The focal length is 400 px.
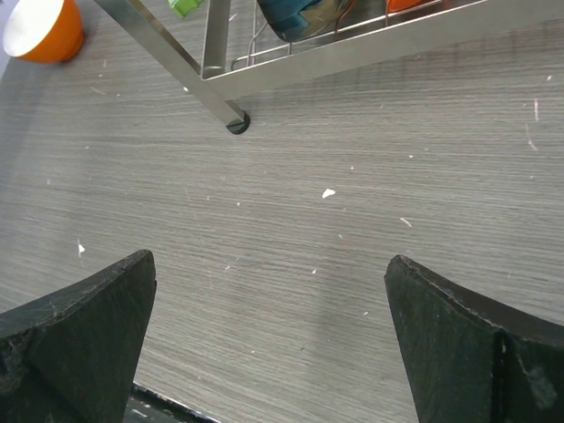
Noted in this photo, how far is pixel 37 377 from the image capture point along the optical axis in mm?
75

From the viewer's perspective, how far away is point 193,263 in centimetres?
35.0

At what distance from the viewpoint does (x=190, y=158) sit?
38.9 centimetres

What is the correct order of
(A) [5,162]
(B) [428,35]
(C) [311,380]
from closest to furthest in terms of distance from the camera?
(B) [428,35] → (C) [311,380] → (A) [5,162]

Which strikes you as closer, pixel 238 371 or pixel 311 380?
pixel 311 380

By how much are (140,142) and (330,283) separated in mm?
266

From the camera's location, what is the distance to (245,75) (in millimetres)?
292

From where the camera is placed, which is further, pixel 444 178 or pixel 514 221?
pixel 444 178

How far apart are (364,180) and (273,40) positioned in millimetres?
181

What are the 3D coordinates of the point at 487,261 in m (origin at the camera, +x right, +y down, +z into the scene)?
(0.132, 0.032, 0.252)

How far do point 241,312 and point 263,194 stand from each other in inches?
3.93

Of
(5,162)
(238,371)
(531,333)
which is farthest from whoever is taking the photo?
(5,162)

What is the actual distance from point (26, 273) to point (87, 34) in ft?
1.089

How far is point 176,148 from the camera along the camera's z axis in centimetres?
40.2

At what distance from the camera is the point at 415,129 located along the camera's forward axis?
29.9 centimetres

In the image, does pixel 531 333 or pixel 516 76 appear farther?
pixel 516 76

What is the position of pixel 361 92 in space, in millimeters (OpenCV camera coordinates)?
(66, -99, 329)

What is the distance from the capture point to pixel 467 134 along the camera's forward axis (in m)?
0.281

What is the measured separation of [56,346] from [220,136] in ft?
1.036

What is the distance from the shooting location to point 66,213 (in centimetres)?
44.8

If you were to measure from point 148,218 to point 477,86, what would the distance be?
30.9cm

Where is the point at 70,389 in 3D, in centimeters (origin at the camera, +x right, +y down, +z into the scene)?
(-4.8, 4.0, 8.7)

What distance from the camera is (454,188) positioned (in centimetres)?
27.5
